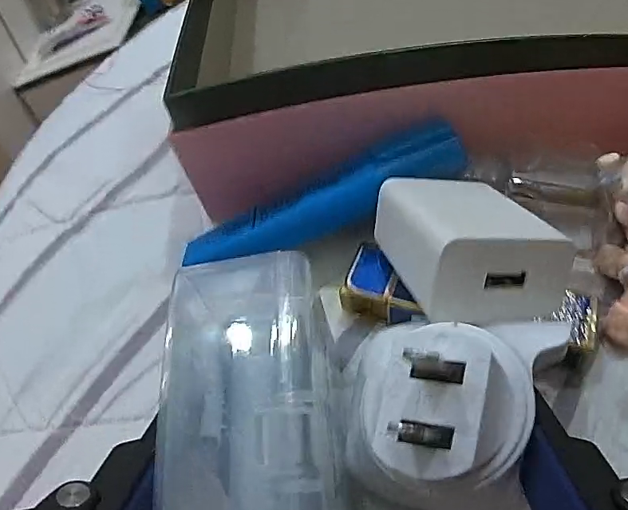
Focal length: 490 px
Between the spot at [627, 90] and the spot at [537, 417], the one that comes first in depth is the spot at [537, 417].
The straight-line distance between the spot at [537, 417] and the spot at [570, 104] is 11.7 centimetres.
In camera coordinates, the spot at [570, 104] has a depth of 15.3 centimetres.
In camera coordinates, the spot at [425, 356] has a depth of 8.9 centimetres.
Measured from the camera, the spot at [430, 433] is 8.3 centimetres away.
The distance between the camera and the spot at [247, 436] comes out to 8.6 centimetres.
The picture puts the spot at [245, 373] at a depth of 9.5 centimetres.
